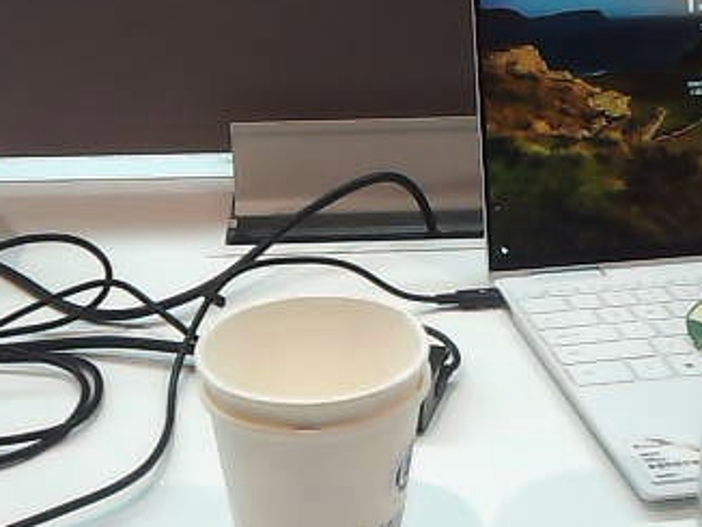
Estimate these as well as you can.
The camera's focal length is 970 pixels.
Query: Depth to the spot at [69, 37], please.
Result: 695 millimeters.
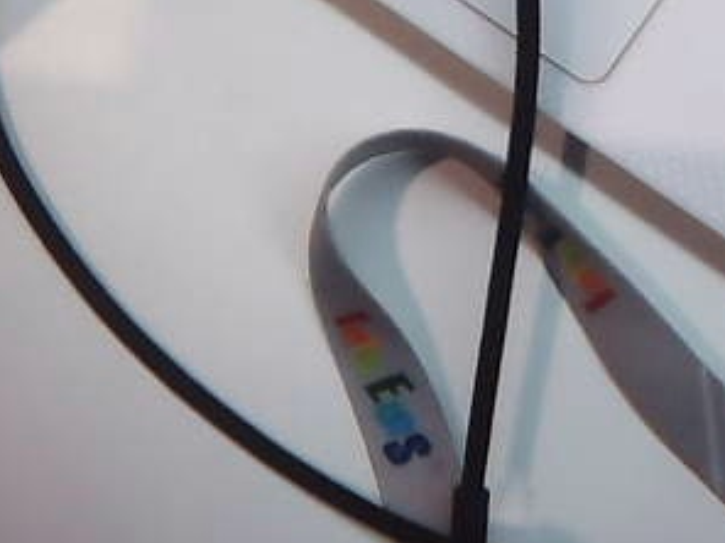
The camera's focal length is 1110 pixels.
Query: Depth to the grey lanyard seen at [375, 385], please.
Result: 182 millimeters.
